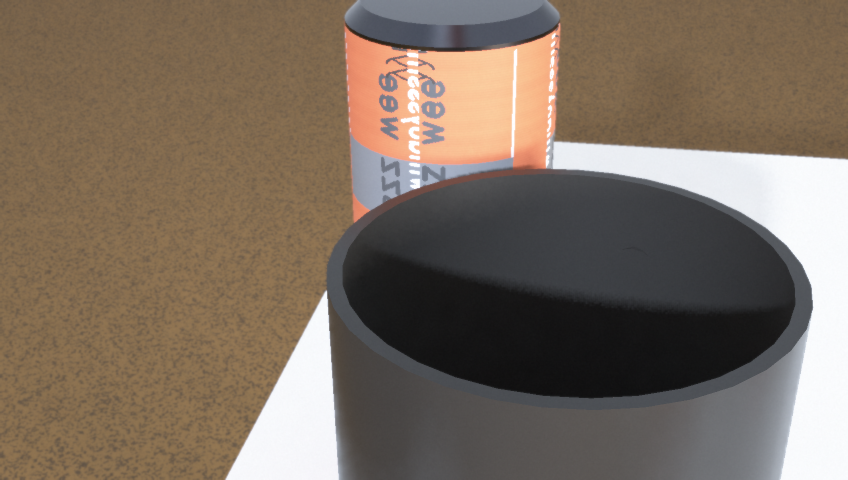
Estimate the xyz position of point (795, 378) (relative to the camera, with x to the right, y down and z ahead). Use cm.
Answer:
(6.5, 2.4, 18.4)

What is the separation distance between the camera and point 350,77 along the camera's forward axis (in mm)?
258

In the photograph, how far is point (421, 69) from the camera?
0.240 m

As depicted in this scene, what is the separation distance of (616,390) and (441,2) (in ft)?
0.342

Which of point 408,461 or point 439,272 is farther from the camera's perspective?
point 439,272

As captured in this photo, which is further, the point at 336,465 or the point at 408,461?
the point at 336,465

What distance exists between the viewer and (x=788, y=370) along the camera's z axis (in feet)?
0.581

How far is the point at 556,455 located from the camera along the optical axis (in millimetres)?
166

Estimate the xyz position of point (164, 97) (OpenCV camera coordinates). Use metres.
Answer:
(-0.366, -0.201, 1.483)

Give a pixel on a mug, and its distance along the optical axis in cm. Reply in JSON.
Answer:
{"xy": [563, 328], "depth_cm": 25.7}

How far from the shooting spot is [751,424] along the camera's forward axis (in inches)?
6.84

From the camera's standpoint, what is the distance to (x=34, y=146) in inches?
52.34

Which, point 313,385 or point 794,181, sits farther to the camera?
point 794,181

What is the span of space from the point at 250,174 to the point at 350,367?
1.082m

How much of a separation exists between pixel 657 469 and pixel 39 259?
0.995 metres

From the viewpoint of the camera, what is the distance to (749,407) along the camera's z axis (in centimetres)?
17.1

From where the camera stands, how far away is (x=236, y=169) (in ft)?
4.131

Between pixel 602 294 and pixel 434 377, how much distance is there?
0.299 ft
